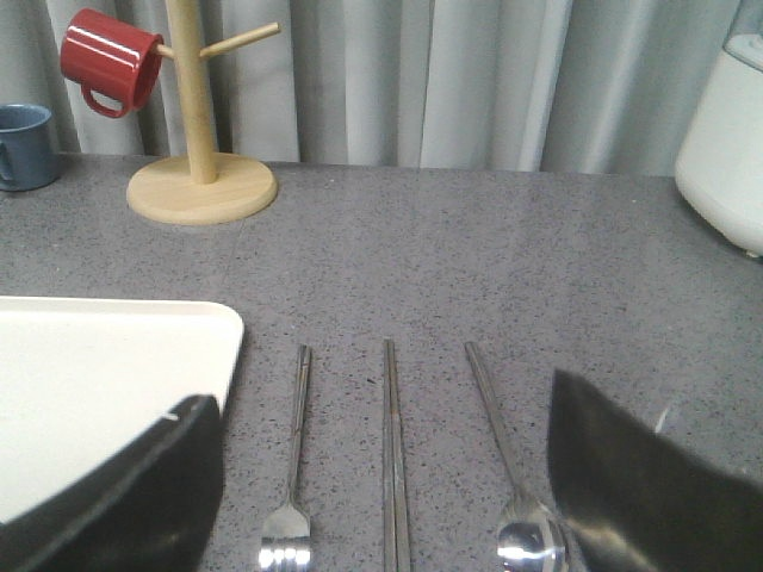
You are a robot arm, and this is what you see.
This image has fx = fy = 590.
Needed: the hand-frame displacement taking the fingertips to the silver metal fork at (295, 478). Round it. -> Looks like 5 centimeters left, 16 centimeters down and 18 centimeters forward.
To line the hand up with the silver metal spoon at (507, 466), how far left or right, and how far up or down? Round it. -> About 7 centimeters right and 16 centimeters down.
How far must I push the gripper forward so the fingertips line up with the silver metal spoon at (507, 466)? Round it. -> Approximately 19 centimeters.
